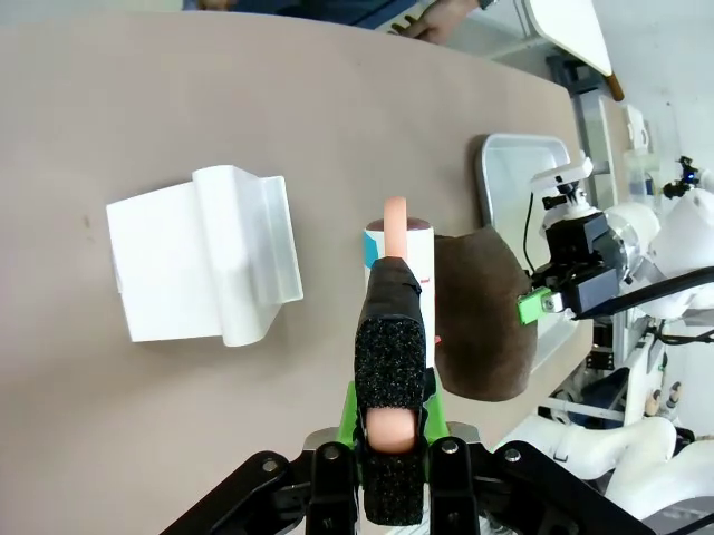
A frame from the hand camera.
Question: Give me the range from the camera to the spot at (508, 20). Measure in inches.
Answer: approximately 76.4 inches

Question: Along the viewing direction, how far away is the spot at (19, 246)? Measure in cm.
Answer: approximately 21.2 centimeters

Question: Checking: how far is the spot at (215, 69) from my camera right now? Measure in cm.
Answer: approximately 29.7 centimeters

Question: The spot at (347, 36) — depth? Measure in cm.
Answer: approximately 38.0 centimeters

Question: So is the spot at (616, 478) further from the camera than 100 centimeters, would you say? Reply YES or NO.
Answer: NO

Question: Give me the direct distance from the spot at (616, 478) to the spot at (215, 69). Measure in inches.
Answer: approximately 34.6 inches

